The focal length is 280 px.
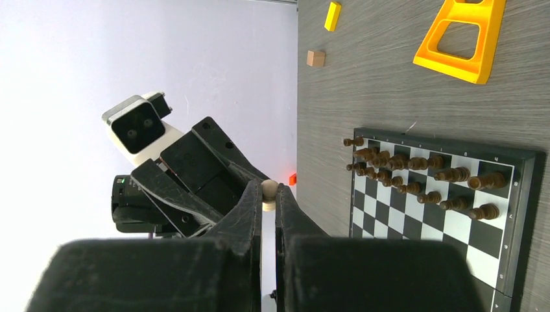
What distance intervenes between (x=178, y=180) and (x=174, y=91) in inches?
22.35

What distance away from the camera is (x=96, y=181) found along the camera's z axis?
73.4 cm

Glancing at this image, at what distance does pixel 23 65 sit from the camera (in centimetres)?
64.2

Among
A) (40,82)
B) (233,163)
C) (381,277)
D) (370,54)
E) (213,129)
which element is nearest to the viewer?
(381,277)

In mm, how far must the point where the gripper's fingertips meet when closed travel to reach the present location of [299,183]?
667

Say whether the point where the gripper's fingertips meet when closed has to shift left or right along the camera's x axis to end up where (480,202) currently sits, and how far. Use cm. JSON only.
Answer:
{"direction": "right", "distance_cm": 21.6}

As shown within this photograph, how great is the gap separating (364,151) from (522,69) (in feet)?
0.692

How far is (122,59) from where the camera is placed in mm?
702

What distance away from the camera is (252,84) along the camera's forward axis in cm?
81.6

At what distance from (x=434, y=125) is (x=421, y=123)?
21mm

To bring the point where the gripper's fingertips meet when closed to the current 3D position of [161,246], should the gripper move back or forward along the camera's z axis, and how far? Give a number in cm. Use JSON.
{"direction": "back", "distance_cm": 11.6}

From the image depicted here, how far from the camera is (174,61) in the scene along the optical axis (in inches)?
29.13

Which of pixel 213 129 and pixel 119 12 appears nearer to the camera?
pixel 213 129

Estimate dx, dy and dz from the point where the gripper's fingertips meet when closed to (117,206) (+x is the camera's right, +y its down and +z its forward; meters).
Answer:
(-0.172, 0.037, 0.156)

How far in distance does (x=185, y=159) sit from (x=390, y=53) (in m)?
0.348

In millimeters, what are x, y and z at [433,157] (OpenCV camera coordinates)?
(187, 1, 333)

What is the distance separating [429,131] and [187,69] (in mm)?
622

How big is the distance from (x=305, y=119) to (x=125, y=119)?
537 mm

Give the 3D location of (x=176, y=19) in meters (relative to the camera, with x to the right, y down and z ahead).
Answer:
(-0.260, -0.355, 0.723)

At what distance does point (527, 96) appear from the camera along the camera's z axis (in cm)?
25.9

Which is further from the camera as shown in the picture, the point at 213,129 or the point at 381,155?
the point at 381,155

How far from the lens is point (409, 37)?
38.9 centimetres

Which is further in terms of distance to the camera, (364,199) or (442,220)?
(364,199)

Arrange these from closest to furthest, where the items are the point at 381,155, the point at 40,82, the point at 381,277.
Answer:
the point at 381,277
the point at 381,155
the point at 40,82

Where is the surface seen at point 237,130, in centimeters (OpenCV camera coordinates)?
(-11.7, -7.6, 82.7)

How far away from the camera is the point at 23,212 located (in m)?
0.695

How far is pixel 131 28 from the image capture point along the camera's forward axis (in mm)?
696
